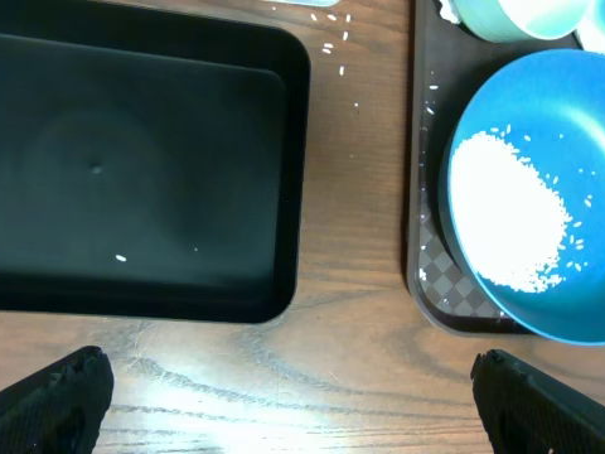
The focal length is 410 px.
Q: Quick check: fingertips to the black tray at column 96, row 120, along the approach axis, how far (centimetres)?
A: 20.2
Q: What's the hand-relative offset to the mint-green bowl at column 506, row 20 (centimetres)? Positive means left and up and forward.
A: [-14.3, 7.7, 23.4]
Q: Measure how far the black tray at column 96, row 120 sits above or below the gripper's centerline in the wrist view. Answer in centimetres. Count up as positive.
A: 1.8
